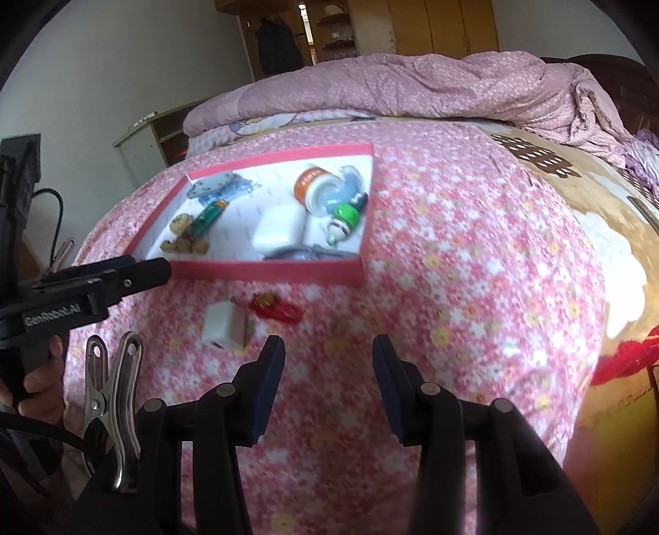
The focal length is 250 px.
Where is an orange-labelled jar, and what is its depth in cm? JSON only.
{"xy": [314, 187], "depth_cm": 20.4}
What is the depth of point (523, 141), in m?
0.430
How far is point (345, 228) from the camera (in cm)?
19.7
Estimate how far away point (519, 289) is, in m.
0.141
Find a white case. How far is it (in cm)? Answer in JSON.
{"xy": [276, 231], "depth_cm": 20.4}
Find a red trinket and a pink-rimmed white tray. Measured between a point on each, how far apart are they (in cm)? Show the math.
Red trinket: pixel (274, 309), depth ≈ 17.8 cm
Pink-rimmed white tray: pixel (263, 270), depth ≈ 18.3 cm
Difference in the image plane ≈ 3.0 cm
Depth difference = 18.3 - 17.8 = 0.5 cm
Total distance = √(difference in the image plane² + depth difference²) = √(3.0² + 0.5²) = 3.0 cm
